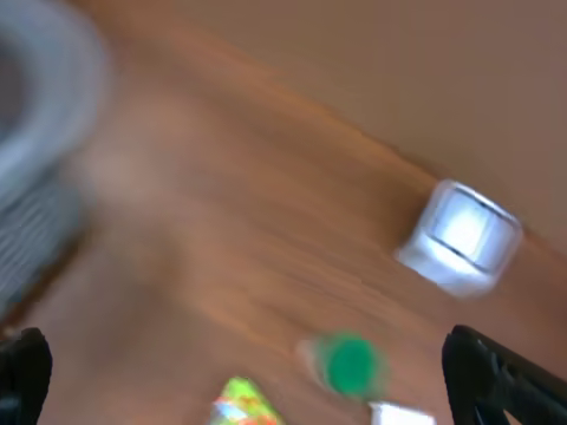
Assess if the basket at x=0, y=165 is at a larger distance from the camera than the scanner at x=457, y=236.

no

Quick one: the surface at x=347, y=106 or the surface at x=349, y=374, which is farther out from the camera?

surface at x=347, y=106

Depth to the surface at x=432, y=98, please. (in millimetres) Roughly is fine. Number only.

539

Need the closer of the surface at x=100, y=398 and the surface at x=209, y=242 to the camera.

surface at x=100, y=398

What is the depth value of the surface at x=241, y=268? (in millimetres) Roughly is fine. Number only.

519

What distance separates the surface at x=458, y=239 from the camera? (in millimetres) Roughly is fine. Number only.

552

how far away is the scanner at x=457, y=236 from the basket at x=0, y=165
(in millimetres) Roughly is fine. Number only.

535

